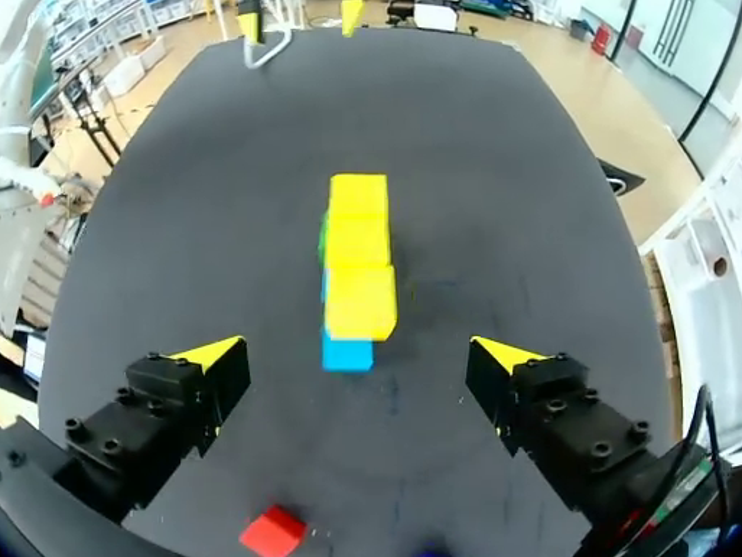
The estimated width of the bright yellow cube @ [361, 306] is 3.3 cm.
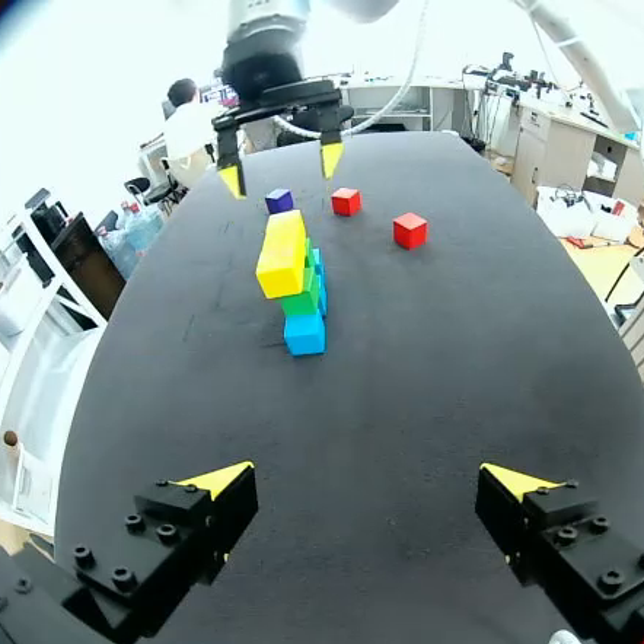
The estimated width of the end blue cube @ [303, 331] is 3.5 cm.
